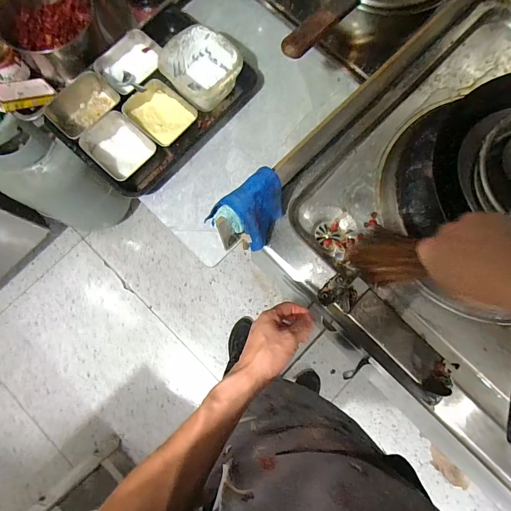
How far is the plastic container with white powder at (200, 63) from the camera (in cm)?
70.8
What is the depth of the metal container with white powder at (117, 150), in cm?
68.4
